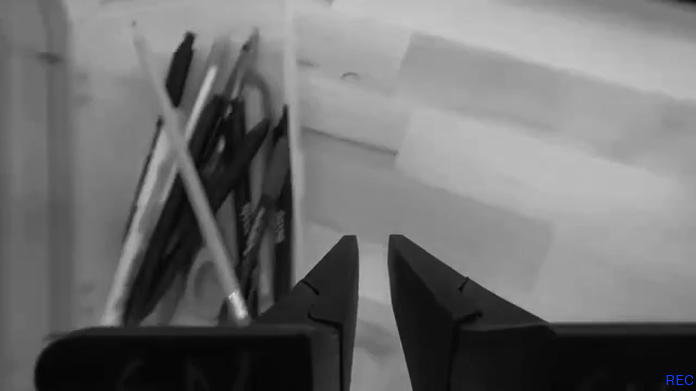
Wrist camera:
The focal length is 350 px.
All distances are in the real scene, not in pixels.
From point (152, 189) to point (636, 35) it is 28.5 centimetres.
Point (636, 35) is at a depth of 20.3 centimetres.
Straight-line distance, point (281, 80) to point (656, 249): 24.1 centimetres.
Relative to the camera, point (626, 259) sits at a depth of 19.8 centimetres.
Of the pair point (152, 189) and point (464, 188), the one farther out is point (464, 188).
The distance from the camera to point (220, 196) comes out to 18.9 centimetres.
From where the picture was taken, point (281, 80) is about 22.7 centimetres away.
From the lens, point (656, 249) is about 19.6 centimetres away.
